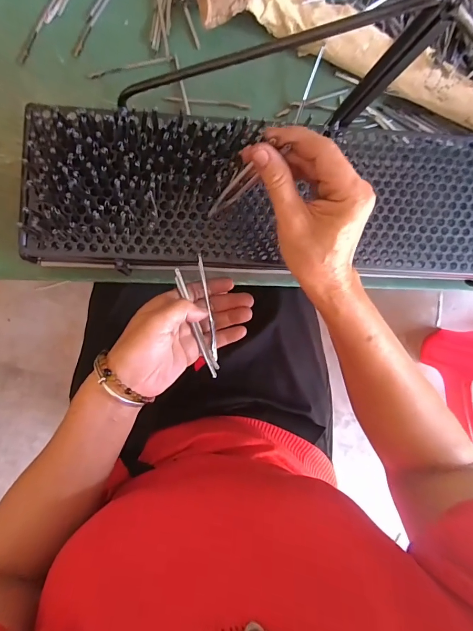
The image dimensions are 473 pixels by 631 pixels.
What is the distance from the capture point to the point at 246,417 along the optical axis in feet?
1.481

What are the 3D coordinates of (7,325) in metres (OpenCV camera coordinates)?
(-0.648, 0.026, 0.930)

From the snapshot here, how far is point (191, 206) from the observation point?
0.333 metres

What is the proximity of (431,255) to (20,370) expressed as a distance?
104.2 centimetres

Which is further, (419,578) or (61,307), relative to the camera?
(61,307)

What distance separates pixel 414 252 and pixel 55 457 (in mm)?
464

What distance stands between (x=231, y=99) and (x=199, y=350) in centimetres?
31.2

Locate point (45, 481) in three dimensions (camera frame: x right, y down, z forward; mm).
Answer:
(-168, 145, 295)

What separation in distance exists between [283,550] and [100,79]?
0.503 metres

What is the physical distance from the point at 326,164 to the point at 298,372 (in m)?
0.308

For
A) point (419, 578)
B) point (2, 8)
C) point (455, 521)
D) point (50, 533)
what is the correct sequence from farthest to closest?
1. point (2, 8)
2. point (50, 533)
3. point (455, 521)
4. point (419, 578)

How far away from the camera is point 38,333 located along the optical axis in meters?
0.961

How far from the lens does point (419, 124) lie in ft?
1.484

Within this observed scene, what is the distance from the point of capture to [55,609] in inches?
9.01

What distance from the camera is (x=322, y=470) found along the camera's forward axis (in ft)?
1.515

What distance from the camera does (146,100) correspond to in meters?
0.403

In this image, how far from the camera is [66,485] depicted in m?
0.298

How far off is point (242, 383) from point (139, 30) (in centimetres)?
45.5

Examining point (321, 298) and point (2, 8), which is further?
point (2, 8)

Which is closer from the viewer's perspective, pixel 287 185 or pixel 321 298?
pixel 287 185

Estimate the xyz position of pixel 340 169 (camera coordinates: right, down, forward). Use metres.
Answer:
(0.067, -0.097, 0.234)

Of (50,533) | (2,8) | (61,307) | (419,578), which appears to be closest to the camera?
(419,578)

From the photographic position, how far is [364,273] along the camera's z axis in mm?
462
